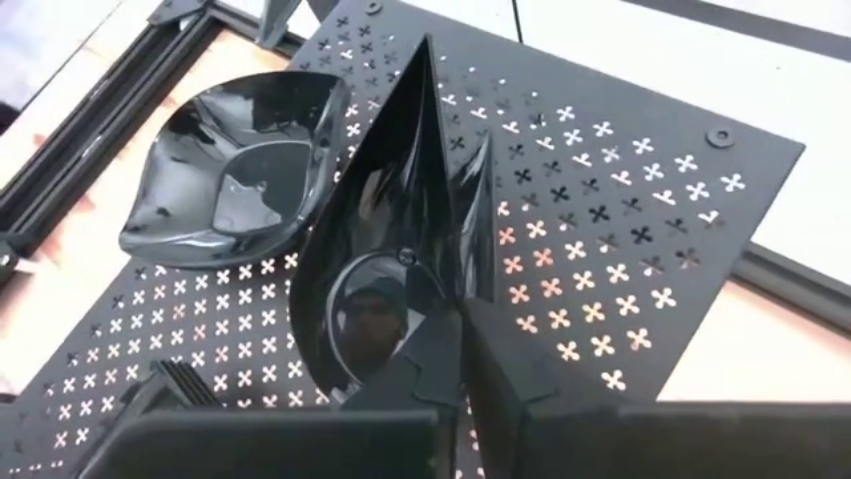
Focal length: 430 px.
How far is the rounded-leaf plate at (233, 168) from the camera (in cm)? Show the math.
True size ≈ 8.7 cm
Opposite edges: (206, 267), (274, 72)
Apparent size = √((274 - 206)² + (267 - 72)²) = 207 px
Depth = focal length × true size / apparent size = 430 × 8.7 / 207 = 18.1 cm
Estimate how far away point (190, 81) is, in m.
0.45
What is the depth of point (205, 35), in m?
0.46
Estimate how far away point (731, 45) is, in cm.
118.2
